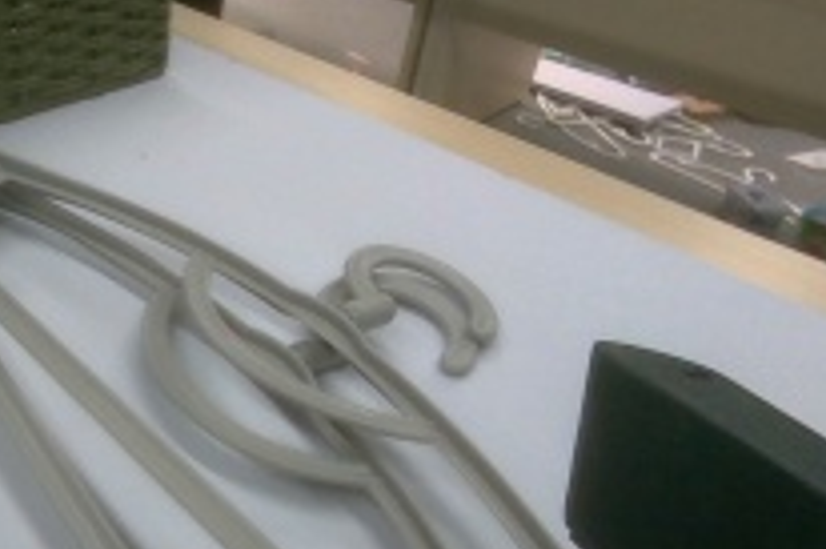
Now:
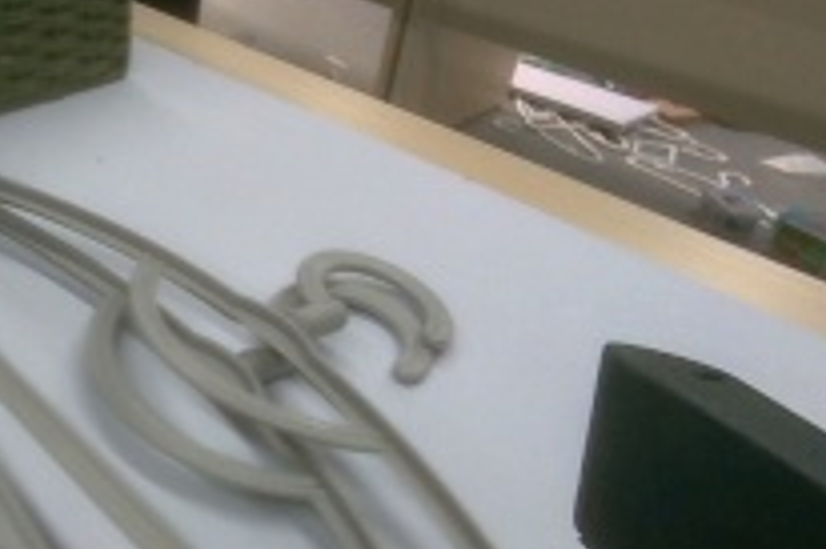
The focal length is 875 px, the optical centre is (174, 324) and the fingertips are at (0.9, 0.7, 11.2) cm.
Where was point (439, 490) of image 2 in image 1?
[492, 479]
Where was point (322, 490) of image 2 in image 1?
[378, 478]
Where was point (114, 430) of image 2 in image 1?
[173, 419]
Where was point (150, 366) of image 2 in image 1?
[204, 358]
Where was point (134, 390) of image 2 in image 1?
[189, 381]
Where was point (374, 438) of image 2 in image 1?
[426, 428]
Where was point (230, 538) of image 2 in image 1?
[289, 524]
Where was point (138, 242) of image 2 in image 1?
[190, 238]
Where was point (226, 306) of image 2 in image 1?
[276, 299]
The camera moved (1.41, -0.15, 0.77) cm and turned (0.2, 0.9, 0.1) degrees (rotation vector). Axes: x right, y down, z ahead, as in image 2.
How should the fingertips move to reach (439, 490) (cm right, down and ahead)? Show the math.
Same point in image 1: (492, 479)
Lens distortion: small
With the camera's turn undone = (492, 479) rotated by (-0.2, -0.9, -0.1) degrees = (477, 481)
Shift in x = 477 - 439 = 38 px
Pixels from centre = 477 - 174 = 303 px
Depth = (focal length * move right - pixels from centre * move ahead) / shift = (875 * 1.41 - 303 * 0.77) / 38 = (1233.75 - 233.31) / 38 = 1000.44 / 38 = 26.3 cm
Right of the camera = (x - centre x) * depth / focal length = (439 - 174) * 26.3 / 875 = 8.0 cm
Down from the camera = (y - centre y) * depth / focal length = (490 - 324) * 26.3 / 875 = 5.0 cm
Offset = (right, down, depth) - fingertips = (8.0, 5.0, 26.3) - (0.9, 0.7, 11.2) = (7.1, 4.3, 15.1) cm
Would the fingertips close on that exact spot? no
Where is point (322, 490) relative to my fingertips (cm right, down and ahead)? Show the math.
Same point in image 1: (378, 478)
Lens distortion: small
With the camera's turn undone = (378, 478) rotated by (-0.2, -0.9, -0.1) degrees = (364, 480)
Shift in x = 364 - 322 = 42 px
Pixels from centre = 364 - 174 = 190 px
Depth = (focal length * move right - pixels from centre * move ahead) / shift = (875 * 1.41 - 190 * 0.77) / 42 = (1233.75 - 146.3) / 42 = 1087.45 / 42 = 25.9 cm
Right of the camera = (x - centre x) * depth / focal length = (322 - 174) * 25.9 / 875 = 4.4 cm
Down from the camera = (y - centre y) * depth / focal length = (490 - 324) * 25.9 / 875 = 4.9 cm
Offset = (right, down, depth) - fingertips = (4.4, 4.9, 25.9) - (0.9, 0.7, 11.2) = (3.5, 4.2, 14.7) cm
Would the fingertips close on that exact spot? no
